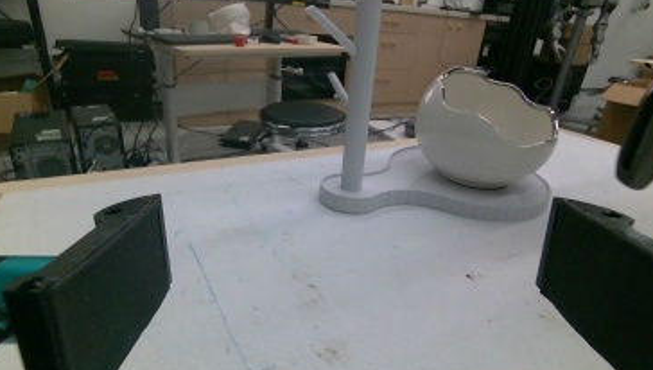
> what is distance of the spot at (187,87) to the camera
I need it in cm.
229.7 cm
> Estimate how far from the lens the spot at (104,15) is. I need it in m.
2.623 m
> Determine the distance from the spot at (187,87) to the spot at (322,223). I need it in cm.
221.7 cm
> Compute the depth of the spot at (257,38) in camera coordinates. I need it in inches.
68.5 in
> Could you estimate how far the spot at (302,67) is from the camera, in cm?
223.6 cm
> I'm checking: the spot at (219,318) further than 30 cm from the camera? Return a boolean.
false
